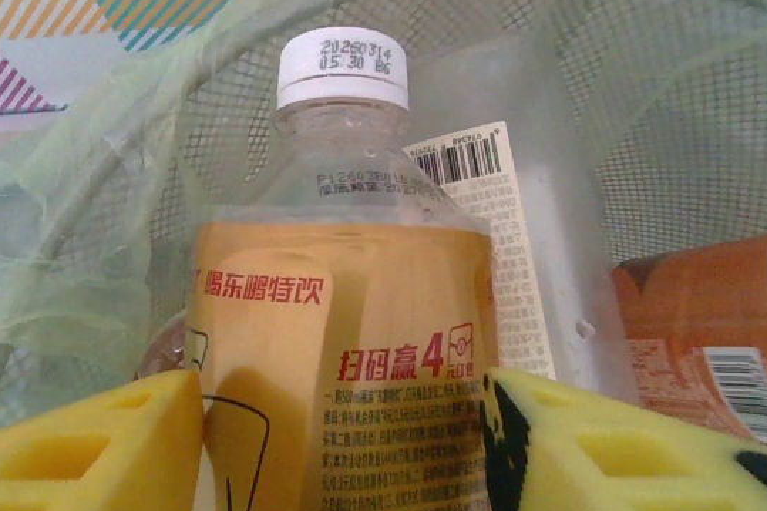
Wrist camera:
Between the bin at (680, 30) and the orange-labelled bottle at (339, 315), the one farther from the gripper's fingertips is the bin.
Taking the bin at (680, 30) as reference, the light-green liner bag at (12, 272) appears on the left side in the photo.
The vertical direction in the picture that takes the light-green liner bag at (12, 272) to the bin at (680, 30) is up.
